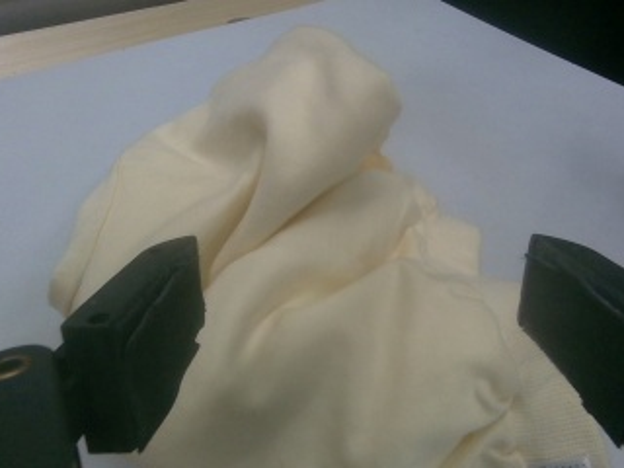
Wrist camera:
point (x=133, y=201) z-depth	18.0 cm
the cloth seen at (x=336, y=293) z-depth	14.9 cm
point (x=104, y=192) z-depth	18.8 cm
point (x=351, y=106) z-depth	14.9 cm
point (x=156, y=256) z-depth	8.6 cm
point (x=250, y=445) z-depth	13.4 cm
